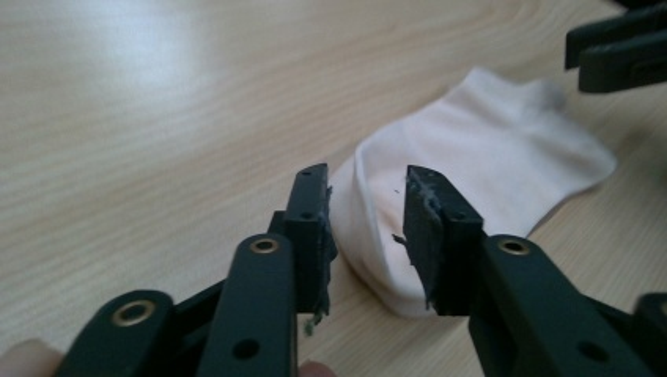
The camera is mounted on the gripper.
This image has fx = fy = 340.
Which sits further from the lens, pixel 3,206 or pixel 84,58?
Farther: pixel 84,58
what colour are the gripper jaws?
black or very dark
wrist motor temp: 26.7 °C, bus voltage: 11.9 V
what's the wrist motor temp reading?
26.7 °C
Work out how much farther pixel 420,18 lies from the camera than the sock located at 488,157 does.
Just about 85 millimetres.
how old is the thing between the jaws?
can't tell from the photo
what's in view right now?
A soft, pale sock-like piece of fabric lies on a light wood-grain surface, with the gripper's jaws in front of it, part of another dark device at top right and what look like fingertips at the bottom edge.
